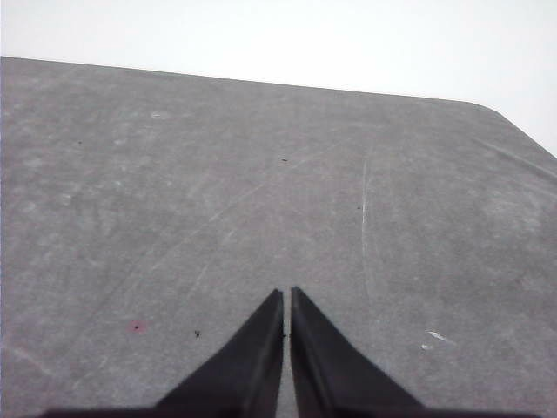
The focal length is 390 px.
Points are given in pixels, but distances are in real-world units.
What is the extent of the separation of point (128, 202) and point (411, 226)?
0.26m

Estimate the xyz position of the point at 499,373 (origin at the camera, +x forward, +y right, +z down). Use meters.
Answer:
(0.243, 0.131, 0.101)

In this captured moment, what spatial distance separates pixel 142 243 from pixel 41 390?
0.407ft

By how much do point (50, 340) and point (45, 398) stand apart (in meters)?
0.04

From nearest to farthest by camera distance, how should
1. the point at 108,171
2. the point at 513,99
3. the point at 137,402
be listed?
the point at 137,402
the point at 108,171
the point at 513,99

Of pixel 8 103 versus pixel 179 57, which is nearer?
pixel 8 103

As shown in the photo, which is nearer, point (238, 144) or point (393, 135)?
point (238, 144)

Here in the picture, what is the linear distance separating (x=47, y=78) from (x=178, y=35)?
0.21 metres

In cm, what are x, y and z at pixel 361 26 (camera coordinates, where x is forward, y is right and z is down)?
(64.3, 12.3, -29.5)

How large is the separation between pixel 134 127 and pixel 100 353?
32.2cm

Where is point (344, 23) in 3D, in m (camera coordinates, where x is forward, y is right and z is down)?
(0.641, 0.094, -0.298)

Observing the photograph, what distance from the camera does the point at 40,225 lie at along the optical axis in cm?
31.2

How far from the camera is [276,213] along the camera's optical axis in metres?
0.36

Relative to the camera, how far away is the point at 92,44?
65.5 centimetres

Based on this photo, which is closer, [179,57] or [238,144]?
[238,144]

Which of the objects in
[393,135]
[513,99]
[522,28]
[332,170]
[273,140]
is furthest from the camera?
[513,99]

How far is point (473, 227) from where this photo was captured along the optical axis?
1.230 ft

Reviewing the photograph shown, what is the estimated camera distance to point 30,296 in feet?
0.83

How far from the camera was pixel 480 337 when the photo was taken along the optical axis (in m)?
0.27

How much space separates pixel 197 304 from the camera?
0.26m

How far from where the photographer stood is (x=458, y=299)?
11.51 inches

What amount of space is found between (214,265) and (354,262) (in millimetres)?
110

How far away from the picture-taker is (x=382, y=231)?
0.35 m
